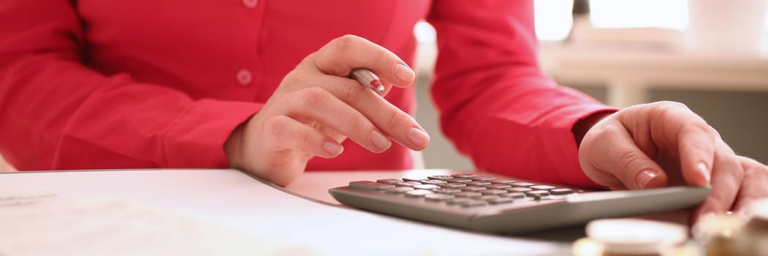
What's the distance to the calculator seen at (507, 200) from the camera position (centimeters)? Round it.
56 cm.
